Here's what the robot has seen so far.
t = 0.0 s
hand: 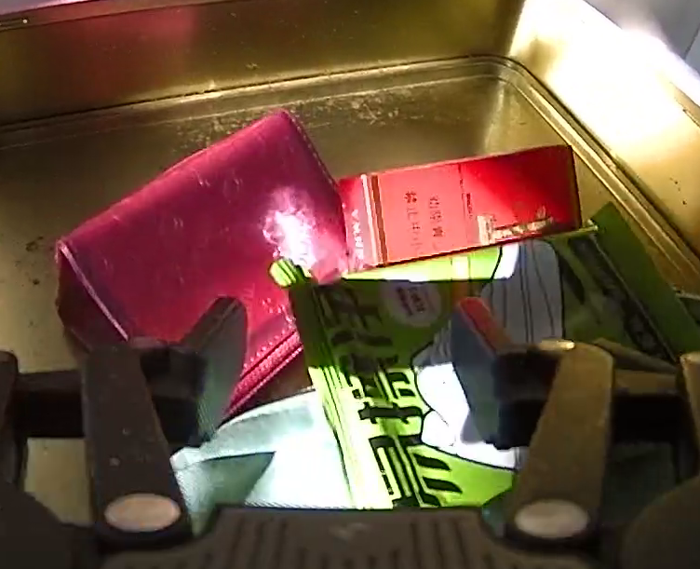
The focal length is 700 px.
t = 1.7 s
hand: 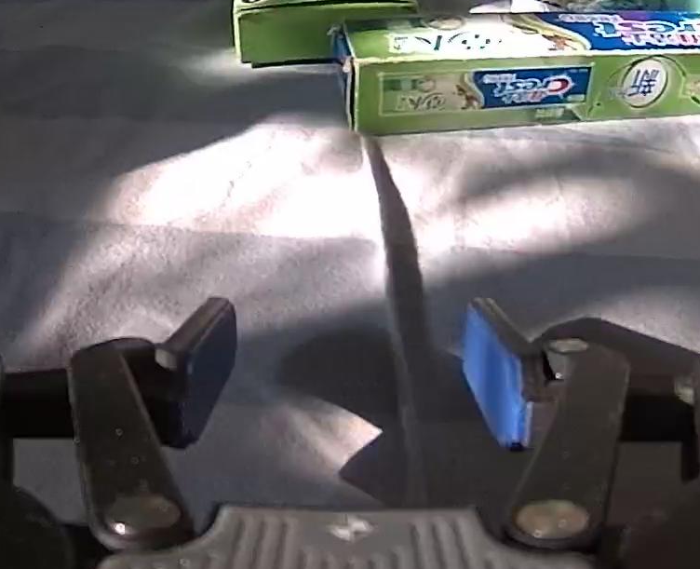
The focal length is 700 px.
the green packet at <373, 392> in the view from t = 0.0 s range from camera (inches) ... 6.9
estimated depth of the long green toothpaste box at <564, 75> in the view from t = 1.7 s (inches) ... 9.5
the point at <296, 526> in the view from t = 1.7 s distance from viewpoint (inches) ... 2.6
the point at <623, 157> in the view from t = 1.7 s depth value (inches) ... 9.4
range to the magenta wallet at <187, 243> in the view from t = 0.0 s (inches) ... 8.0
